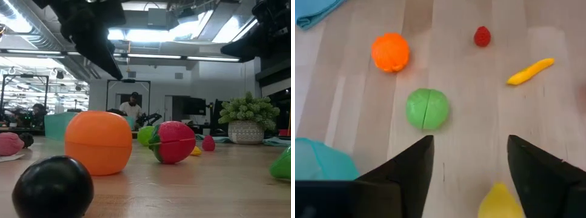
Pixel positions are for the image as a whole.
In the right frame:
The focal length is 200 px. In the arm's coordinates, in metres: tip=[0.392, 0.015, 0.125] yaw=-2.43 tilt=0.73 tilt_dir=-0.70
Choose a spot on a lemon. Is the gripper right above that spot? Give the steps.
Lemon: pixel (501, 203)
Going straight down, the gripper lands at: (479, 166)
Offset right in the picture ≈ 0.019 m
Offset up in the picture ≈ -0.036 m
Picture right, in the arm's axes = (cos(yaw), sin(yaw)) = (cos(-2.43), sin(-2.43)) = (-0.757, -0.653)
Picture up, in the arm's axes = (-sin(yaw), cos(yaw)) = (0.653, -0.757)
Move = offset right × picture right + offset up × picture up = 0.019 × (-0.757, -0.653) + (-0.036) × (0.653, -0.757) = (-0.038, 0.015) m
Goal = tip + move = (0.392, 0.015) + (-0.038, 0.015) = (0.354, 0.030) m
Length of the move = √((-0.038)² + 0.015²) = 0.041 m
Lined up (within 0.02 m)? 0.041 ≥ 0.02, so no
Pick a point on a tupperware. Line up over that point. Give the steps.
Tupperware: pixel (303, 159)
Going straight down, the gripper lands at: (479, 166)
Offset right in the picture ≈ -0.168 m
Offset up in the picture ≈ 0.004 m
Picture right, in the arm's axes = (cos(yaw), sin(yaw)) = (cos(-2.43), sin(-2.43)) = (-0.757, -0.653)
Picture up, in the arm's axes = (-sin(yaw), cos(yaw)) = (0.653, -0.757)
Move = offset right × picture right + offset up × picture up = -0.168 × (-0.757, -0.653) + 0.004 × (0.653, -0.757) = (0.130, 0.107) m
Goal = tip + move = (0.392, 0.015) + (0.130, 0.107) = (0.522, 0.122) m
Length of the move = √(0.130² + 0.107²) = 0.168 m
Lined up before the move (within 0.02 m)? 0.168 ≥ 0.02, so no
